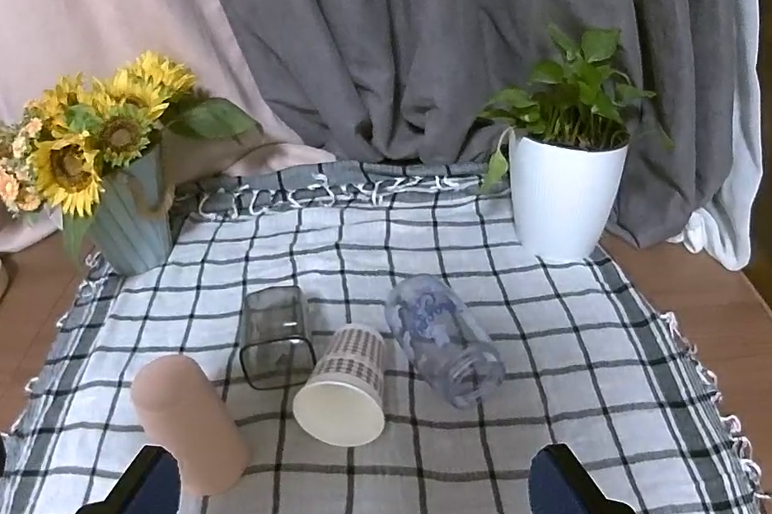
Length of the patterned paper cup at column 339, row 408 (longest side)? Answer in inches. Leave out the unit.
3.9

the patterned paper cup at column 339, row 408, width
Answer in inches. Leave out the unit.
2.4

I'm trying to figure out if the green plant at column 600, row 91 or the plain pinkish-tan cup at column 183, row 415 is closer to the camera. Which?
plain pinkish-tan cup

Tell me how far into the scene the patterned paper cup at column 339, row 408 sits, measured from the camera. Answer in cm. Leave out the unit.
39.3

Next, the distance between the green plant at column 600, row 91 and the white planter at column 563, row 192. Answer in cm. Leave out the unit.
12.0

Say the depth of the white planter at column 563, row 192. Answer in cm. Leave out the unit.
50.2

